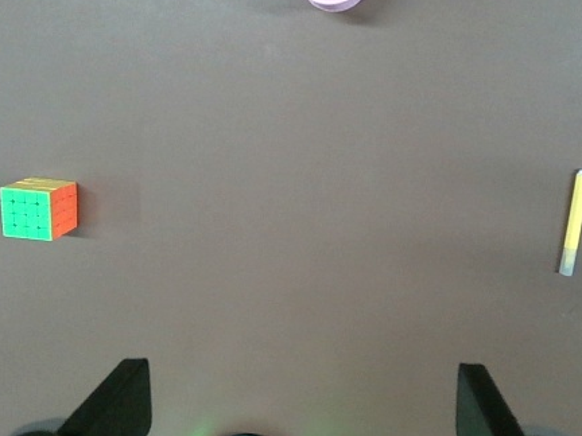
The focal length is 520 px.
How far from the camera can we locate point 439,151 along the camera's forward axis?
1.984 feet

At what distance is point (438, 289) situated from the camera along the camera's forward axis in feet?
2.14

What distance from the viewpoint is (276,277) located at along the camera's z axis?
677 millimetres

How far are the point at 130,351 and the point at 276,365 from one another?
20.1 cm

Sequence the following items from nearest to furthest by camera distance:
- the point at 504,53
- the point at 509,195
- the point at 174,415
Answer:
the point at 504,53
the point at 509,195
the point at 174,415

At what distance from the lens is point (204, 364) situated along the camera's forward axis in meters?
0.73

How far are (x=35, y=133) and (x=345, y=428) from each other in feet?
1.83

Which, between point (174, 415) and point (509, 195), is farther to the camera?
point (174, 415)

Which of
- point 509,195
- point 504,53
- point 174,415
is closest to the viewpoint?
point 504,53

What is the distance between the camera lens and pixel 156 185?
2.176 feet

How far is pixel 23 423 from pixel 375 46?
71.3cm

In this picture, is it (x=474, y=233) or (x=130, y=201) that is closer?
(x=474, y=233)

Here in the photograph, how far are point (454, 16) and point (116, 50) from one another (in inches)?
15.46

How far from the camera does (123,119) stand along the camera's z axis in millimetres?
645

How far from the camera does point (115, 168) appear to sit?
26.15 inches

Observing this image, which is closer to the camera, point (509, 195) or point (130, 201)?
point (509, 195)

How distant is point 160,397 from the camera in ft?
2.46

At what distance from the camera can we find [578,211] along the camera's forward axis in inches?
23.32

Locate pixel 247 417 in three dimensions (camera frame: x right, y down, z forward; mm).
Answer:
(-59, 276, 741)

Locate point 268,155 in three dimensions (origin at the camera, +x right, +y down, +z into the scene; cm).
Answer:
(-2.6, -7.6, 63.4)

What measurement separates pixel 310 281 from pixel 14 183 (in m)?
0.38

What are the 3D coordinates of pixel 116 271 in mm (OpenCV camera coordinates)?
(-225, 68, 704)

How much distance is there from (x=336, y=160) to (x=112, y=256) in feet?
1.04
